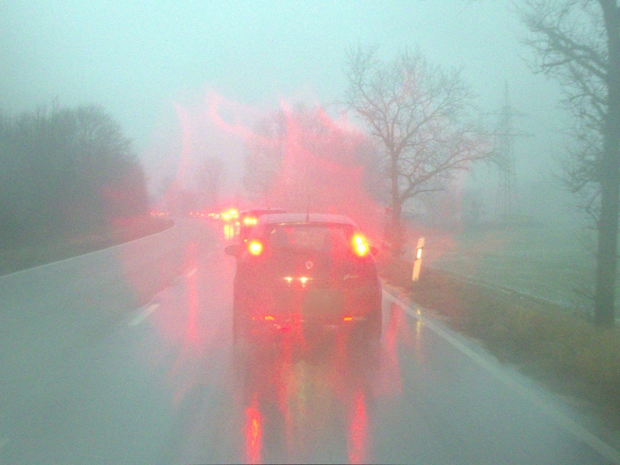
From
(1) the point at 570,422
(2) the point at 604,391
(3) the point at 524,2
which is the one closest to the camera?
(1) the point at 570,422

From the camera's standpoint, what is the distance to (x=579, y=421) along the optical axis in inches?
377

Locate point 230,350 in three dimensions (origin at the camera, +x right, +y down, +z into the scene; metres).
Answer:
(-0.81, 1.20, 13.62)

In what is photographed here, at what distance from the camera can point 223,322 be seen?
13.8 metres

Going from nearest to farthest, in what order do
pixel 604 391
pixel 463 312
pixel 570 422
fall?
pixel 570 422 < pixel 604 391 < pixel 463 312

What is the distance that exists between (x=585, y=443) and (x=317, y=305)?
17.0 feet

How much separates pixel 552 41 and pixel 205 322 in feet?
51.3

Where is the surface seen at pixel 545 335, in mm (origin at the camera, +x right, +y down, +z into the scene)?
(2723, 1185, 15419)

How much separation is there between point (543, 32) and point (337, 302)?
595 inches

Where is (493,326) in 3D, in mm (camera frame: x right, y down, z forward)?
(2399, 1218, 17384)

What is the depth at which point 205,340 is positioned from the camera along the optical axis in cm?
1383

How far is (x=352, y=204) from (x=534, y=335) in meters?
3.30

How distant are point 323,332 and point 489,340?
2.74m

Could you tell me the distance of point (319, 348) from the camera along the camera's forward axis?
13.7 meters

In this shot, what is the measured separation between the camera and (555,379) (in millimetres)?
12236

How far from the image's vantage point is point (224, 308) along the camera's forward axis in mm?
13771

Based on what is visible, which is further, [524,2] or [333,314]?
[524,2]

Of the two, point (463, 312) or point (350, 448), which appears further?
point (463, 312)

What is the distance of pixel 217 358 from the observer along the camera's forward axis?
13.7 meters

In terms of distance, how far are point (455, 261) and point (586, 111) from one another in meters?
4.25

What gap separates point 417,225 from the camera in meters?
26.8

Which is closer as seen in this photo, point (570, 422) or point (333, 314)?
point (570, 422)

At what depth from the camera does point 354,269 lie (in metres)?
13.9
